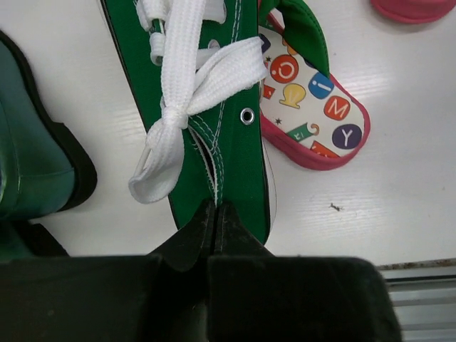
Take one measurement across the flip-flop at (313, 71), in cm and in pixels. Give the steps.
Actual span ≈ 13.7 cm
Edge pixels: (312, 14), (317, 169)
Span in the image = √((317 − 312)² + (169 − 14)²) = 155 px
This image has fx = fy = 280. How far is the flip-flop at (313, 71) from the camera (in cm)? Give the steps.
Depth = focal length × actual span ÷ span in the image = 280 × 13.7 ÷ 155 = 24.7 cm
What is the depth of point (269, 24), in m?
0.26
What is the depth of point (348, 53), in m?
0.29
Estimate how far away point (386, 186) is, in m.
0.30
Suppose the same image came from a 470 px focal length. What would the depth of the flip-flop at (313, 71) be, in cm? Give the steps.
Depth = focal length × actual span ÷ span in the image = 470 × 13.7 ÷ 155 = 41.5 cm
